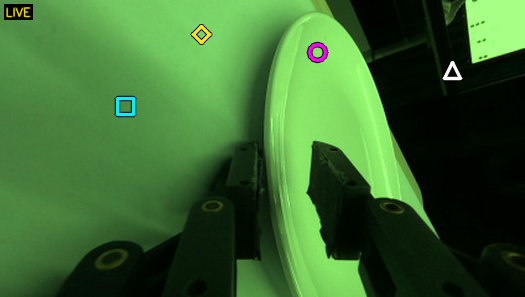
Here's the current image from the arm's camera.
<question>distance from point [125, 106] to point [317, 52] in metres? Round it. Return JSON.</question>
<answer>{"result_m": 0.12}</answer>
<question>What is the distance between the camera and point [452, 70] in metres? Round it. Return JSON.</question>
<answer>{"result_m": 1.14}</answer>
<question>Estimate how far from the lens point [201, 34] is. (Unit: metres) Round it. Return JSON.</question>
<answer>{"result_m": 0.11}</answer>
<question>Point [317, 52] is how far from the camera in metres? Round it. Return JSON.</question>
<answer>{"result_m": 0.17}</answer>
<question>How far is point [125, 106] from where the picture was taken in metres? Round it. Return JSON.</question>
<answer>{"result_m": 0.08}</answer>
